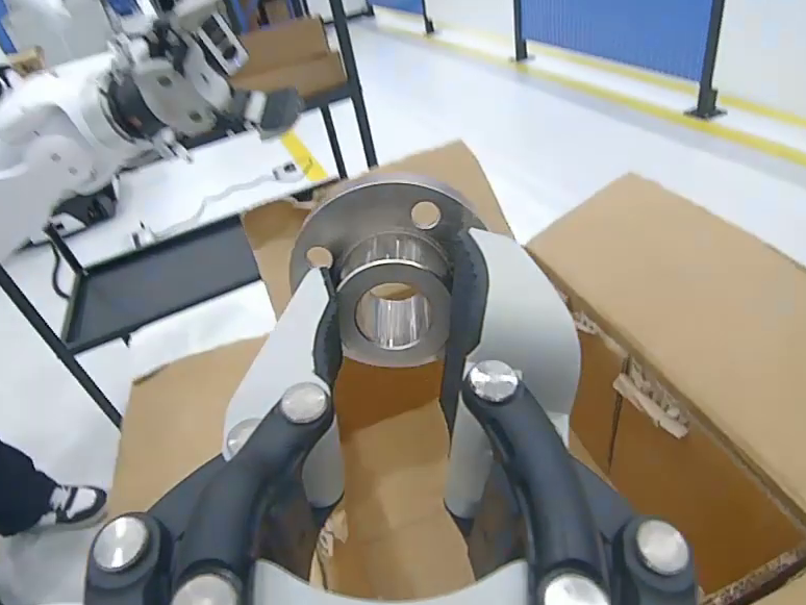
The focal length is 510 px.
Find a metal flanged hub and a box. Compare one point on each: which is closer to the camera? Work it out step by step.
Metal flanged hub: at (383, 237), depth ~ 12.5 cm
Box: at (749, 402), depth ~ 28.9 cm
Comparison: 12.5 < 28.9
Closer: metal flanged hub
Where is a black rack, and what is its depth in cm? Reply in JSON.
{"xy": [120, 295], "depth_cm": 110.8}
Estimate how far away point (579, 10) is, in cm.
265.1
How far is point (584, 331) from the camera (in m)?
0.400
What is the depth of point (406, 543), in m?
0.420
